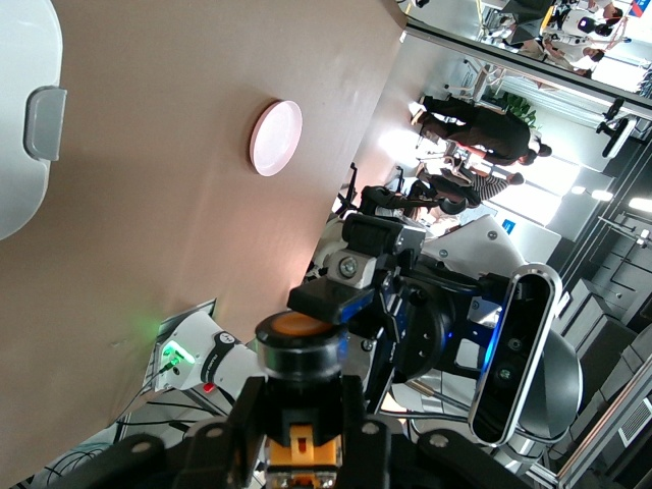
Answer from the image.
Ranking the surface at <17, 146> and the surface at <194, 25> by depth, the farther comes out as the surface at <194, 25>.
The surface at <128, 166> sits 625 mm from the camera.
The surface at <331, 167> lies at roughly 1360 mm from the camera.
Looking through the camera, the surface at <335, 96> is about 1137 mm away.
